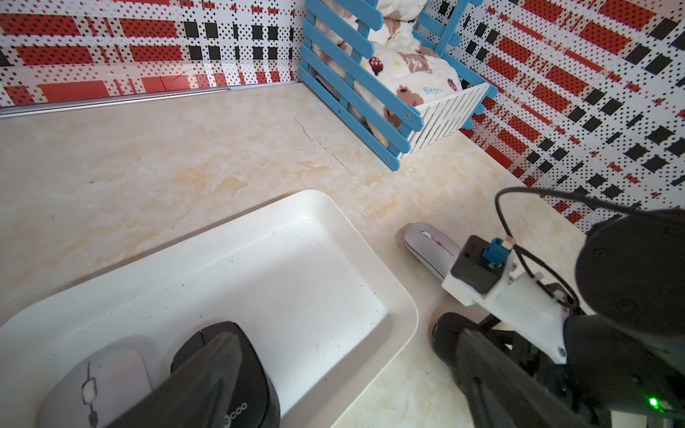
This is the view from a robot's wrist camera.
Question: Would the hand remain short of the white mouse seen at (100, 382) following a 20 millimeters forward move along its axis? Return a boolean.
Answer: true

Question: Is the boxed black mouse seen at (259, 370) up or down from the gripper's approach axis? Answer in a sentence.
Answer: In the tool frame, pointing straight at the boxed black mouse seen at (259, 370) requires the gripper to move down.

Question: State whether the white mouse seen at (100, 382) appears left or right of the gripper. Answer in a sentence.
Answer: From the hand's current position, the white mouse seen at (100, 382) is to the left.

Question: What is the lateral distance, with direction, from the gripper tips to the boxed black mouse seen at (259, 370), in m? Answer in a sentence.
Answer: The arm's lateral step to align the jaws with the boxed black mouse seen at (259, 370) is 0.066 meters to the left.

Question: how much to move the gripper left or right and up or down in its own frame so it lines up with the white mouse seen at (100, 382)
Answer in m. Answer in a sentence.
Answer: The sideways and vertical offset from the gripper's axis to the white mouse seen at (100, 382) is 0.169 meters to the left and 0.085 meters down.

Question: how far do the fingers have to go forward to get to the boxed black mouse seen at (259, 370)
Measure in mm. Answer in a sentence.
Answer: For the fingertips to be even with the boxed black mouse seen at (259, 370), the arm must advance 52 millimeters.

